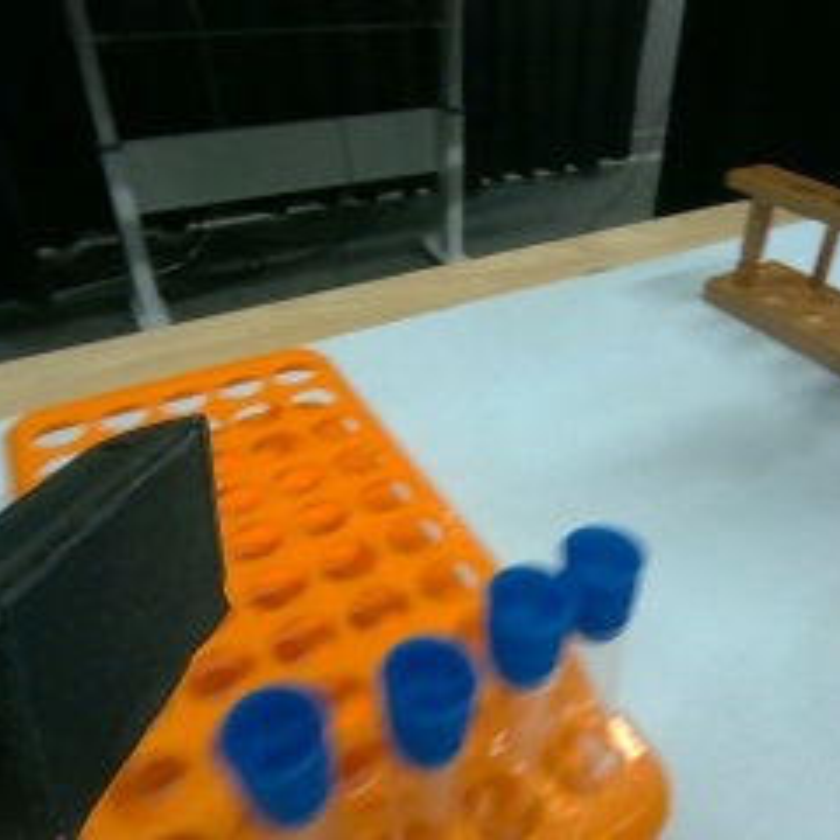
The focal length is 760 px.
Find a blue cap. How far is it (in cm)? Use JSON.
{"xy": [428, 666], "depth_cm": 12.4}
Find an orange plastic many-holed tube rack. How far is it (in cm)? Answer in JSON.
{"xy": [362, 568], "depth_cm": 23.5}
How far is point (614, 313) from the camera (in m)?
0.48
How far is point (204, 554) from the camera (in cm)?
8.5
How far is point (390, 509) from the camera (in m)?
0.26
